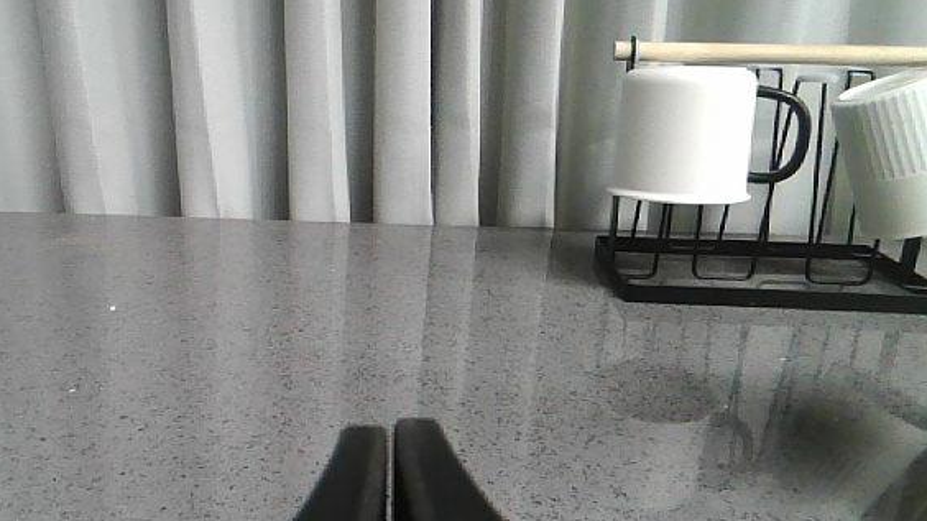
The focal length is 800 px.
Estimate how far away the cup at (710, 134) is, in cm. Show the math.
Real span: about 12.5 cm
Endpoints: (618, 131), (808, 139)
Span in the image = sqrt((808 - 618)^2 + (139 - 131)^2) = 190 px
Distance = focal length * real span / span in the image = 800 * 12.5 / 190 = 52.6 cm
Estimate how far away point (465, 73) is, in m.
0.730
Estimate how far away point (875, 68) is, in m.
0.591
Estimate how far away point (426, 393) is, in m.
0.432
